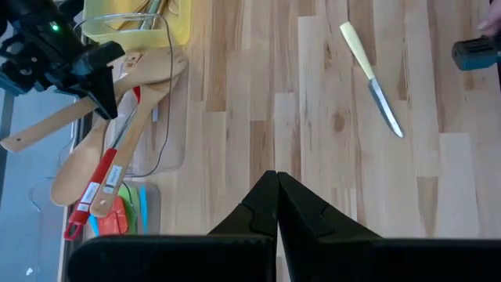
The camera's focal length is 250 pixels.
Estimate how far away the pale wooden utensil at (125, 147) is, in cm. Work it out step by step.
Actual span ≈ 23.6 cm
Opposite edges: (91, 213), (159, 83)
Span in pixels = sqrt((159 - 91)^2 + (213 - 83)^2) = 147 px
Distance = focal length * actual span / span in pixels = 250 * 23.6 / 147 = 40.1 cm
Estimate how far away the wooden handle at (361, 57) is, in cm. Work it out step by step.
Actual span ≈ 10.8 cm
Opposite edges: (344, 24), (373, 78)
Span in pixels = sqrt((373 - 344)^2 + (78 - 24)^2) = 61 px
Distance = focal length * actual span / span in pixels = 250 * 10.8 / 61 = 44.3 cm
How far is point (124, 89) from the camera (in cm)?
41.9
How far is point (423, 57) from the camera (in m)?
0.43
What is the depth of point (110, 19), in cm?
45.5
